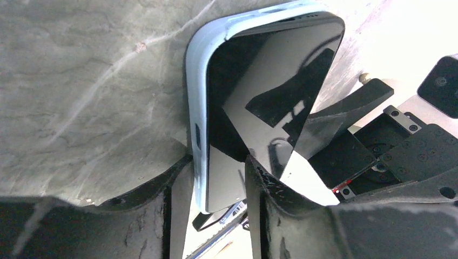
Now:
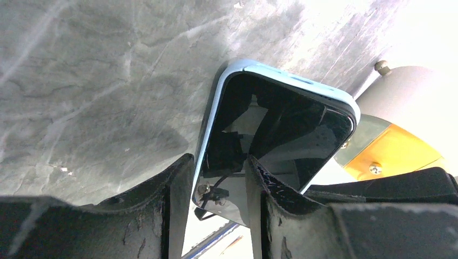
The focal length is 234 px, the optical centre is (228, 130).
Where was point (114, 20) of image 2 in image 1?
[144, 80]
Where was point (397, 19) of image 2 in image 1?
[378, 37]
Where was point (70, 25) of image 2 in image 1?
[110, 89]
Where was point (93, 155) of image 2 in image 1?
[114, 185]
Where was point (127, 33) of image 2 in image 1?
[153, 87]
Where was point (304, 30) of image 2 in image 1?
hidden
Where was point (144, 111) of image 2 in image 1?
[159, 145]
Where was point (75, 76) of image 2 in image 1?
[108, 126]
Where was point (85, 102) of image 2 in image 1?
[113, 144]
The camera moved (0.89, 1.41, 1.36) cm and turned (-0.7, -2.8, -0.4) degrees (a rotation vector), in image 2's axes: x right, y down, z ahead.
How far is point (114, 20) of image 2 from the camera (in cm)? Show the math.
In image 1: (144, 80)
Lens distortion: small
Corrected for the turn = (144, 80) rotated by (0.7, 2.8, 0.4) degrees = (157, 77)
Parallax in y = 77 − 20 = 57 px
Pixels from centre = 77 − 130 = -53 px
Depth = (focal length × move down − pixels from centre × move ahead) ÷ parallax = (234 × 1.41 − (-53) × 1.36) ÷ 57 = (329.94 − (-72.08)) ÷ 57 = 402.02 ÷ 57 = 7.1 cm
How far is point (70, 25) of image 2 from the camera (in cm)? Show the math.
In image 1: (110, 89)
Lens distortion: small
Corrected for the turn = (110, 89) rotated by (0.7, 2.8, 0.4) degrees = (124, 86)
Parallax in y = 86 − 25 = 61 px
Pixels from centre = 86 − 130 = -44 px
Depth = (focal length × move down − pixels from centre × move ahead) ÷ parallax = (234 × 1.41 − (-44) × 1.36) ÷ 61 = (329.94 − (-59.84)) ÷ 61 = 389.78 ÷ 61 = 6.4 cm
